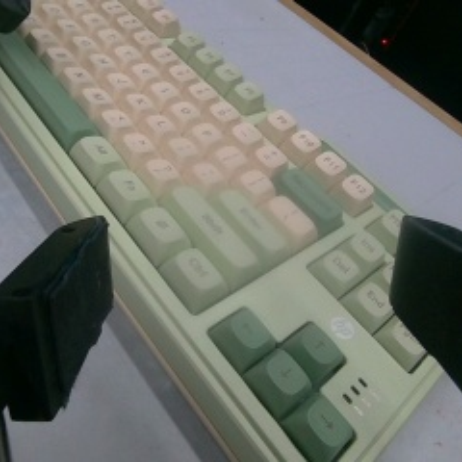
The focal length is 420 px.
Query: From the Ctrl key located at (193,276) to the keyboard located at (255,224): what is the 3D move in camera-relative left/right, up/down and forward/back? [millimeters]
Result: right by 25mm, up by 19mm, forward by 27mm
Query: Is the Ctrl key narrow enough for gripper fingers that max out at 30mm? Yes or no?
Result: yes
